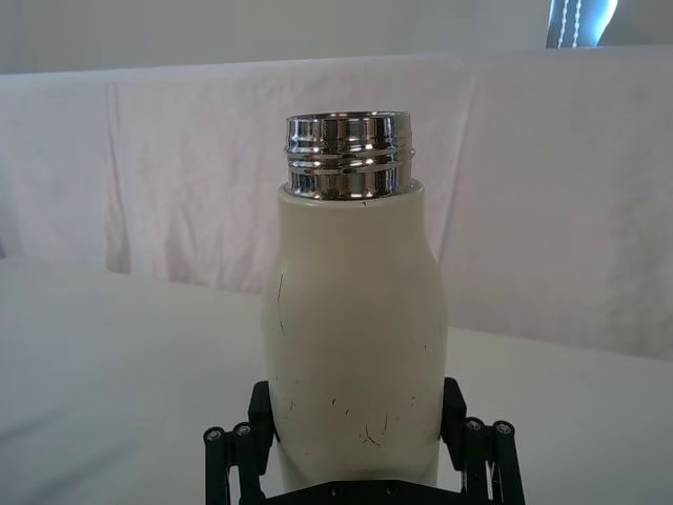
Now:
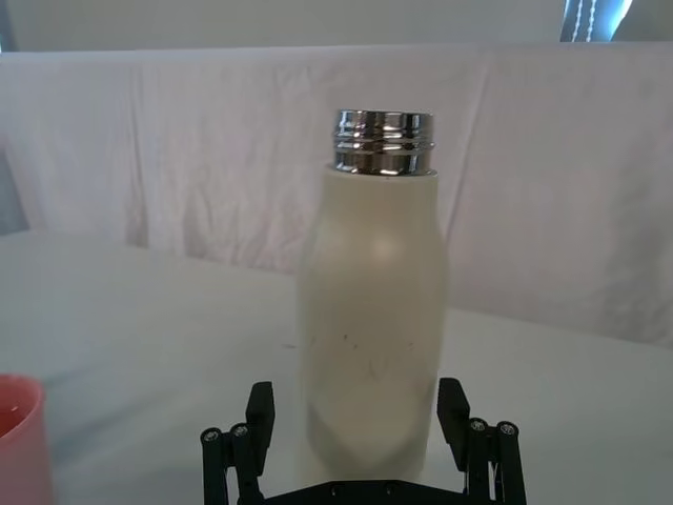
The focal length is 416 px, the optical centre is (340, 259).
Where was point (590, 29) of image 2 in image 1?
[576, 35]
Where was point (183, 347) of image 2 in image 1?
[163, 385]
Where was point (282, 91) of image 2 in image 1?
[264, 106]
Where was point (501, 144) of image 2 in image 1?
[493, 156]
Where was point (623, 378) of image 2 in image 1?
[634, 401]
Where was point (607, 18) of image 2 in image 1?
[591, 23]
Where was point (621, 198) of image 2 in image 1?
[620, 208]
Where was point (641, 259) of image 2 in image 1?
[644, 270]
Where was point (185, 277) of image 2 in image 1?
[167, 304]
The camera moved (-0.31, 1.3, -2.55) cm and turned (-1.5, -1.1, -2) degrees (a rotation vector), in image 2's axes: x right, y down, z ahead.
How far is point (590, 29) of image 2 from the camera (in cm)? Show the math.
Same point in image 1: (576, 35)
Lens distortion: small
Without the rotation = (576, 35) rotated by (1.5, 1.1, 2) degrees = (598, 27)
Parallax in x = 598 − 590 = 8 px, too small to triangulate
Depth ≈ 59.0 cm
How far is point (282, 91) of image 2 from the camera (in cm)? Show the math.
Same point in image 1: (264, 106)
Lens distortion: small
Without the rotation = (264, 106) rotated by (1.5, 1.1, 2) degrees = (277, 92)
Parallax in x = 277 − 282 = -5 px, too small to triangulate
Depth ≈ 57.4 cm
